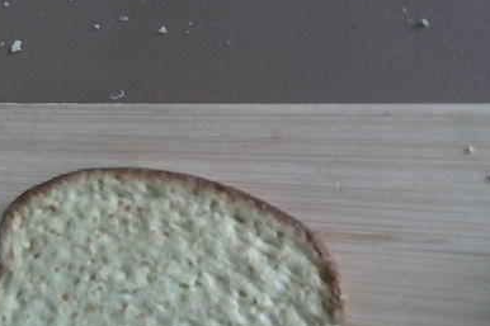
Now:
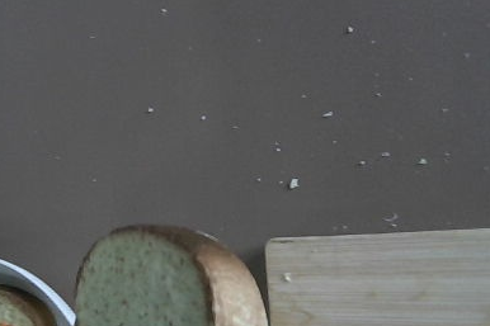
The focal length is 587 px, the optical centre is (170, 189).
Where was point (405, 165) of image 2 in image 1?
[142, 33]
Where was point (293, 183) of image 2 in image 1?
[16, 45]
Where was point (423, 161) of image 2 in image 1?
[162, 30]
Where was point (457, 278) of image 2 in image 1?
[165, 161]
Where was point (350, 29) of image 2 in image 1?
out of view
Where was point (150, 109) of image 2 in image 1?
out of view
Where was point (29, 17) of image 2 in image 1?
out of view
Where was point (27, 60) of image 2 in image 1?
out of view
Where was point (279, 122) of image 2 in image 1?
out of view
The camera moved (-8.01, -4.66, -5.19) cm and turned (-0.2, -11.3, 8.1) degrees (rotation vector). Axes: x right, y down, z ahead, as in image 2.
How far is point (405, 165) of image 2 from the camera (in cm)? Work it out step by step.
Same point in image 1: (142, 33)
Lens distortion: small
Without the rotation = (142, 33) rotated by (0.2, 11.3, -8.1) degrees = (236, 27)
Shift in x = 236 - 405 = -169 px
Pixels from centre = 236 - 170 = 66 px
Depth = (focal length * move right - pixels from centre * move ahead) / shift = (587 * (-8.01) - 66 * (-5.19)) / (-169) = (-4701.87 - (-342.54)) / (-169) = -4359.33 / (-169) = 25.8 cm
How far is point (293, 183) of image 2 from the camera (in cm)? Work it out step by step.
Same point in image 1: (16, 45)
Lens distortion: small
Without the rotation = (16, 45) rotated by (0.2, 11.3, -8.1) degrees = (117, 62)
Shift in x = 117 - 293 = -176 px
Pixels from centre = 117 - 170 = -53 px
Depth = (focal length * move right - pixels from centre * move ahead) / shift = (587 * (-8.01) - (-53) * (-5.19)) / (-176) = (-4701.87 - 275.07) / (-176) = -4976.94 / (-176) = 28.3 cm
